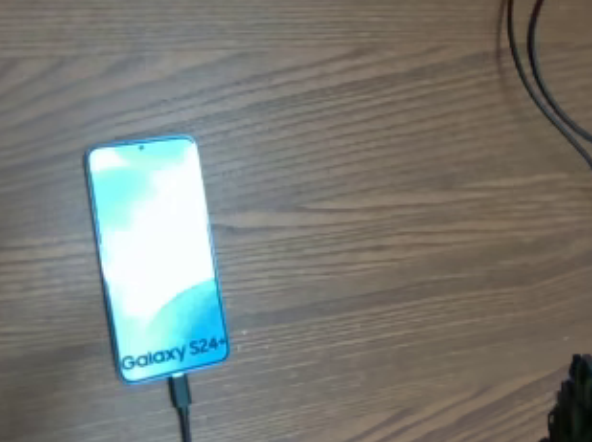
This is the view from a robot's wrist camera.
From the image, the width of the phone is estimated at 76 millimetres.
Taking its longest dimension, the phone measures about 157 millimetres.
